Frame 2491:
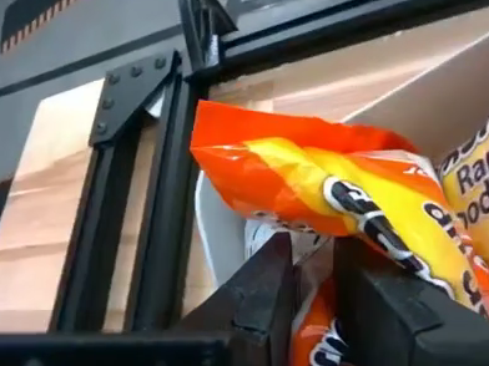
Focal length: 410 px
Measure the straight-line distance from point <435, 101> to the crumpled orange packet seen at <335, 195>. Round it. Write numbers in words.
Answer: nine centimetres
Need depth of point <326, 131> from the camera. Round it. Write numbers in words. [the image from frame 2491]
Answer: eleven centimetres
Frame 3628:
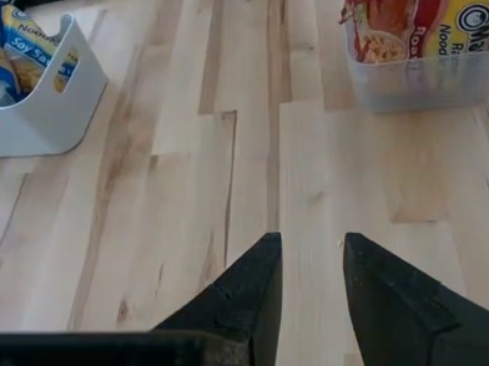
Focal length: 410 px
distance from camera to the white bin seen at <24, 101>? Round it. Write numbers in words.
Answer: thirty-seven centimetres
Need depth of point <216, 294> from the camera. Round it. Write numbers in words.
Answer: seven centimetres
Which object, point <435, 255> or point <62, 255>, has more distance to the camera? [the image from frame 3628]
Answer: point <62, 255>
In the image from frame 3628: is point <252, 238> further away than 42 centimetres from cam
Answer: no
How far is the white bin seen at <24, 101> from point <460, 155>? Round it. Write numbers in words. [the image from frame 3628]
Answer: thirty-eight centimetres
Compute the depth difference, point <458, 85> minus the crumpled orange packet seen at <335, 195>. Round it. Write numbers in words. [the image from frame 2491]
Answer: seven centimetres
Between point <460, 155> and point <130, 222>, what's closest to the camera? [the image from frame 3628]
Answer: point <460, 155>
